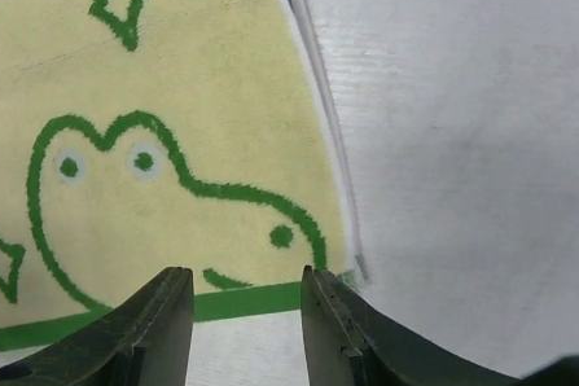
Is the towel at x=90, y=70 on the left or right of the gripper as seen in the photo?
left
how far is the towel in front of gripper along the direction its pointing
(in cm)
~15.0 cm
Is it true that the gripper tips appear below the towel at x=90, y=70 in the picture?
yes
